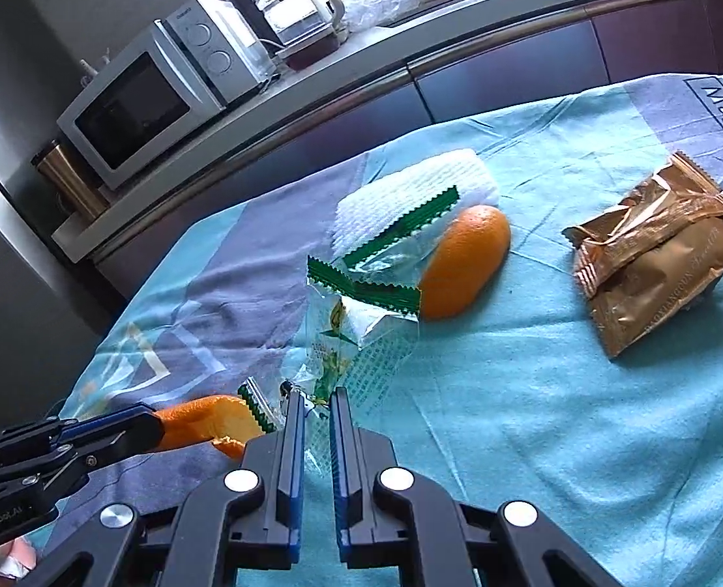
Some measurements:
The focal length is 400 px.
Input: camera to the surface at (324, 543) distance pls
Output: Roughly 13.6 centimeters from the viewpoint.
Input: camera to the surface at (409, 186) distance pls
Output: Roughly 26.8 centimeters from the viewpoint.
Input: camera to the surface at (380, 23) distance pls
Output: Roughly 80.6 centimeters from the viewpoint.
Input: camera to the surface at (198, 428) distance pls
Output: Roughly 16.2 centimeters from the viewpoint.
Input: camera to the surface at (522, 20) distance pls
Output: Roughly 47.1 centimeters from the viewpoint.
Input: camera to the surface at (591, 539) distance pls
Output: Roughly 9.4 centimeters from the viewpoint.
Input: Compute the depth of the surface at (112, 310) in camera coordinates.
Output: About 76.5 centimeters.
